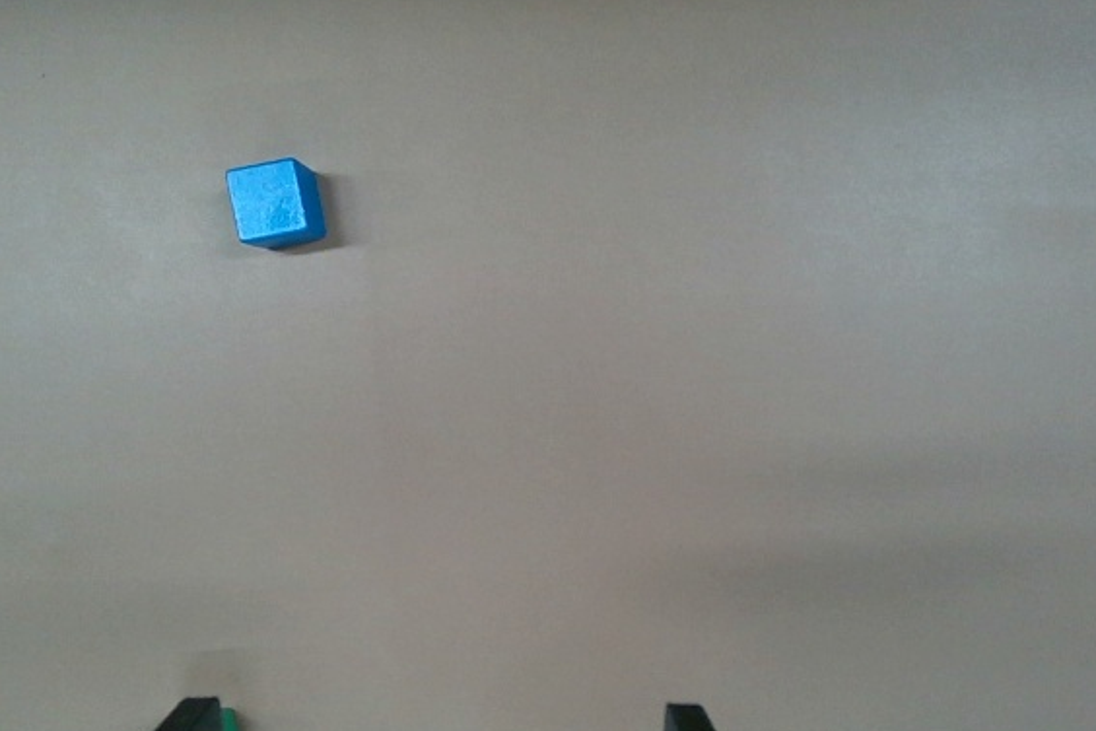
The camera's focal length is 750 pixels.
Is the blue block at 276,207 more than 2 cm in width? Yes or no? yes
